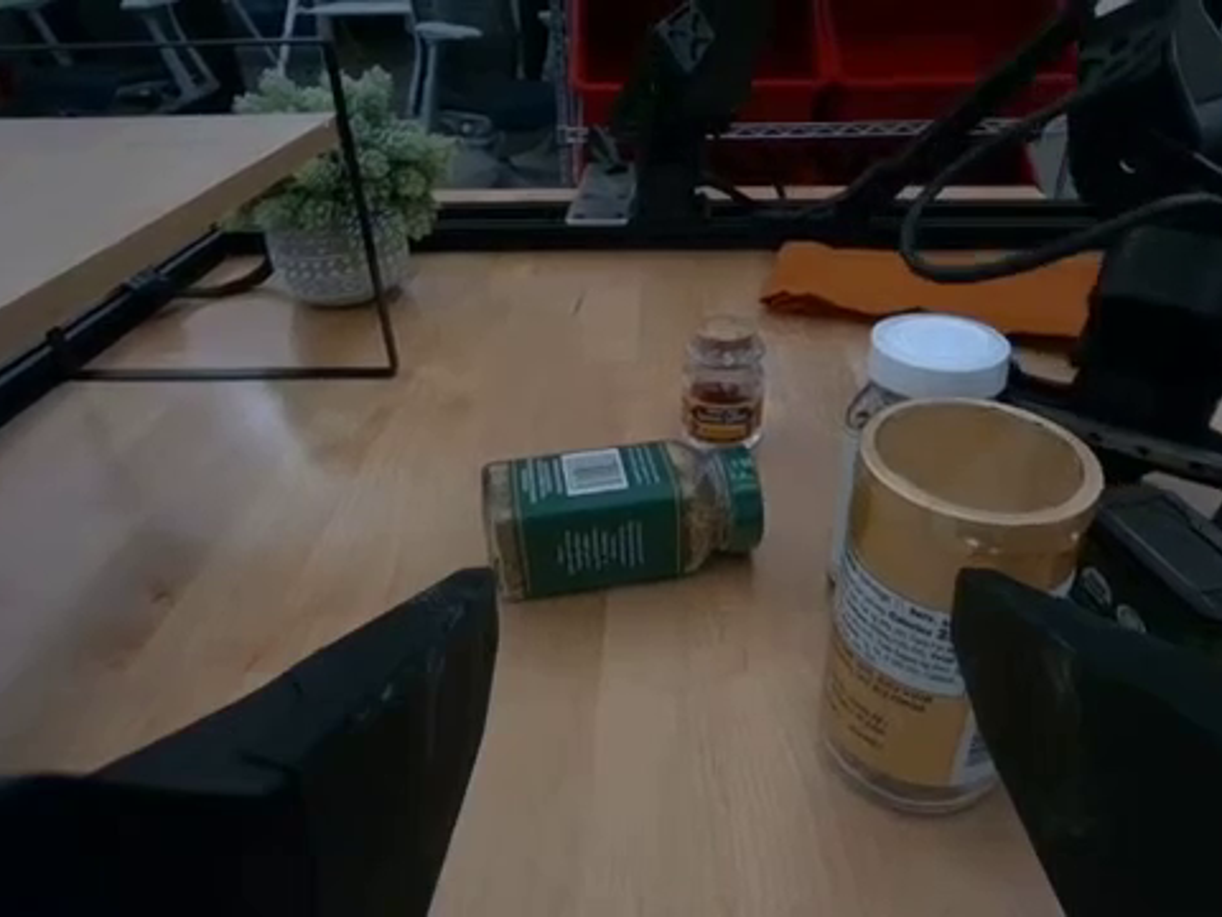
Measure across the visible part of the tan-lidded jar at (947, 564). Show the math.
Actual size ≈ 11.7 cm
Edge pixels: (872, 793), (1000, 406)
Size in the image = √((1000 − 872)² + (793 − 406)²) = 408 px
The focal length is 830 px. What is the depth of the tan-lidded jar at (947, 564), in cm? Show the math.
Depth = focal length × actual size / size in the image = 830 × 11.7 / 408 = 23.8 cm
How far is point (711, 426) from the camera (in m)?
0.404
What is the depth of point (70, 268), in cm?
23.0
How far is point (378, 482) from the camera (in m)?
0.394
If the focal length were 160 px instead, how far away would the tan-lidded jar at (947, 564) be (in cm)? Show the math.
Depth = focal length × actual size / size in the image = 160 × 11.7 / 408 = 4.6 cm
